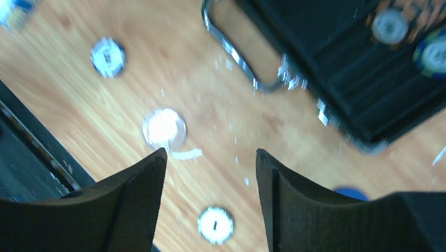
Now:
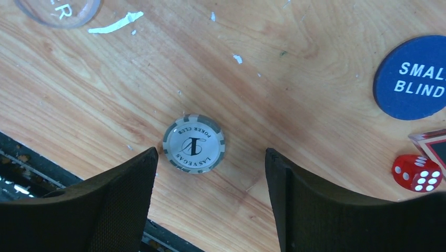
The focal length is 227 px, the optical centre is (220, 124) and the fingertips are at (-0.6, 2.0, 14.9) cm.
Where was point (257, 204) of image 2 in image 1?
out of view
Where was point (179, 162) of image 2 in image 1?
[205, 233]
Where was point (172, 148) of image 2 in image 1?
[202, 223]
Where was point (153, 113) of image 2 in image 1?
[195, 201]
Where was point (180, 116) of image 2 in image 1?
[209, 205]
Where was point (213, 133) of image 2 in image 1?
[227, 219]
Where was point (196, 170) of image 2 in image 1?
[214, 241]
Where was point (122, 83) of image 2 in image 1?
[182, 182]
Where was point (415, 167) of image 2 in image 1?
out of view
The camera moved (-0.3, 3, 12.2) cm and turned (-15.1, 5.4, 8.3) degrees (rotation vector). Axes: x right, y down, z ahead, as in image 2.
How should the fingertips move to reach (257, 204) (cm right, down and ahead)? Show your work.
Match in image 1: out of view, so can't triangulate
Estimated depth: about 16.7 cm
Right of the camera = (x - centre x) * depth / focal length = (257 - 220) * 16.7 / 227 = 2.7 cm
Down from the camera = (y - centre y) * depth / focal length = (204 - 124) * 16.7 / 227 = 5.9 cm
Offset = (right, down, depth) - fingertips = (2.7, 5.9, 16.7) - (-0.6, 2.0, 14.9) = (3.3, 3.9, 1.8) cm
Between the fingers? no
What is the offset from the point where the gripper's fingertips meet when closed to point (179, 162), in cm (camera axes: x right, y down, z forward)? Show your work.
Match in image 1: (205, 233)
Lens distortion: small, but the shift is too small to rely on once the turn is undone
Estimated depth: about 14.9 cm
Right of the camera = (x - centre x) * depth / focal length = (179 - 220) * 14.9 / 227 = -2.7 cm
Down from the camera = (y - centre y) * depth / focal length = (162 - 124) * 14.9 / 227 = 2.5 cm
Offset = (right, down, depth) - fingertips = (-2.7, 2.5, 14.9) - (-0.6, 2.0, 14.9) = (-2.1, 0.5, 0.0) cm
Between the fingers? maybe
